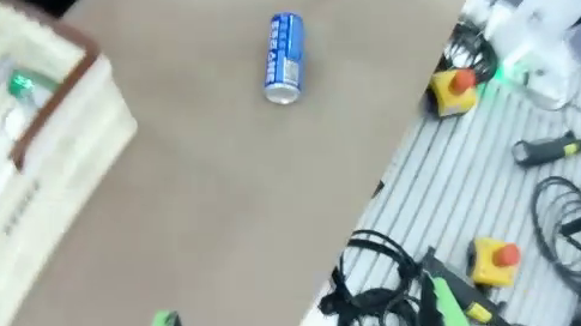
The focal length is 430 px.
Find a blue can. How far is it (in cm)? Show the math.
Location: (283, 84)
Endpoints: (267, 58), (301, 59)
Apparent size = √((301 − 267)² + (59 − 58)²) = 34 px
Physical size ≈ 5.0 cm
Distance = focal length × physical size / apparent size = 430 × 5.0 / 34 = 63.2 cm
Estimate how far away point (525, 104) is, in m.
0.826
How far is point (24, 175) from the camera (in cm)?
40.2
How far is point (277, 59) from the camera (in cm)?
59.9
